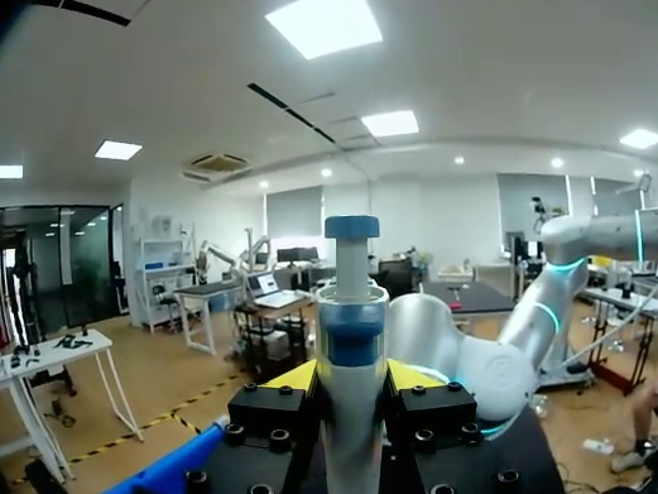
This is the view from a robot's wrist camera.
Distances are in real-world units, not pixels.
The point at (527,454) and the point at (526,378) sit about 1.3 ft from each other.
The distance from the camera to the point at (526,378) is 0.7 ft.
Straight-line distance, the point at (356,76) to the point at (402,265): 7.7 ft.
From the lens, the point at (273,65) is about 5.6 ft away.
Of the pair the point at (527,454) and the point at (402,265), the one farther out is the point at (402,265).
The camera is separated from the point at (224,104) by 7.2 ft.
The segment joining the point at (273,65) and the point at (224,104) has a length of 2.5 ft.
